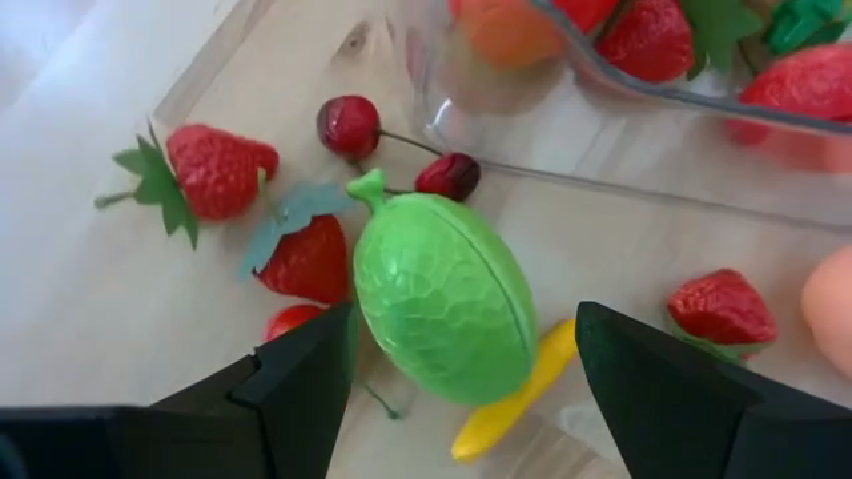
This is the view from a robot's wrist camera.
After the wrist spins the camera half a turn around its viewing axis, where would the yellow banana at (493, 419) be relative to the small red fruit at (348, 119): left or right?
Answer: Left.
Suppose the yellow banana leans over sideways onto the small red fruit at (348, 119). Which side of the yellow banana should be propped, left or right, camera's view?
Answer: Left.
If the robot must leave behind whichever item appears nearer the bottom of the photo, which of the yellow banana or the strawberry at (306, 272) does it take?
Answer: The strawberry.
Suppose the gripper picks items starting from the bottom of the frame and working up. Which of the yellow banana or the strawberry at (306, 272) does it pick first?
Answer: The yellow banana.
